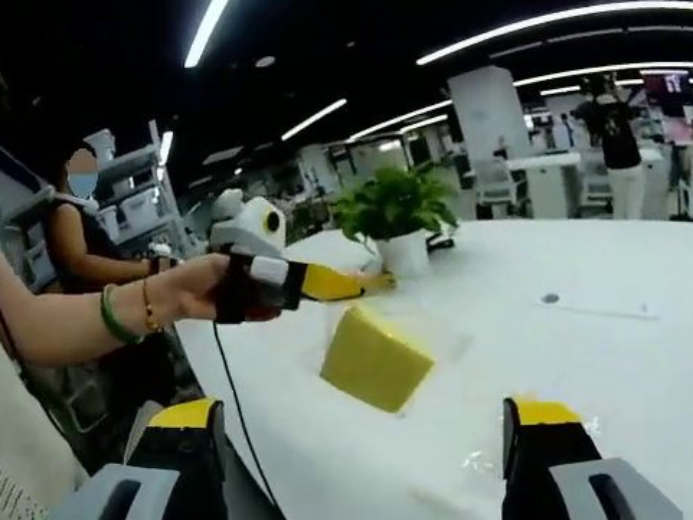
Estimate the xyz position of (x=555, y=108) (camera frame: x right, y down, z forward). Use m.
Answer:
(3.816, -2.874, 4.164)

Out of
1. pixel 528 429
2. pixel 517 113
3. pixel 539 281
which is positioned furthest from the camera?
pixel 517 113

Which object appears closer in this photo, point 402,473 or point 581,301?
point 402,473

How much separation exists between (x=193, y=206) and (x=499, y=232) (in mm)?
5511

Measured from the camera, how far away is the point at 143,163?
2073 mm

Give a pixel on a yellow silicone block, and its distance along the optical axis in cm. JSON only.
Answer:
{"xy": [375, 357], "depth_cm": 23.6}

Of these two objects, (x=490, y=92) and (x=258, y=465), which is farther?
(x=490, y=92)

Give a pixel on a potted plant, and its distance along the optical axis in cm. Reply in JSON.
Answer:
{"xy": [398, 211], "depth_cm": 77.3}

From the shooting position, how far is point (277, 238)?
33.9 cm

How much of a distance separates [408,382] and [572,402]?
0.265m

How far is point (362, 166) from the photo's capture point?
5.563m

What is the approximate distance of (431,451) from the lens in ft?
1.026

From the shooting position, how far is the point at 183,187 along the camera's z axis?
17.435 ft

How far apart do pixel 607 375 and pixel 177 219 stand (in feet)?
8.343

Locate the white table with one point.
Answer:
(649, 376)

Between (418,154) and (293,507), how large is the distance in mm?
5684

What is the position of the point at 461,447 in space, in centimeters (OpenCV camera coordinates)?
(13.9, 22.9, 30.2)

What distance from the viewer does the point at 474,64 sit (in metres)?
4.319

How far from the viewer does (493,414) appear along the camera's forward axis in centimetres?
33.2

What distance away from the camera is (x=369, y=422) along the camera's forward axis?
1.305ft
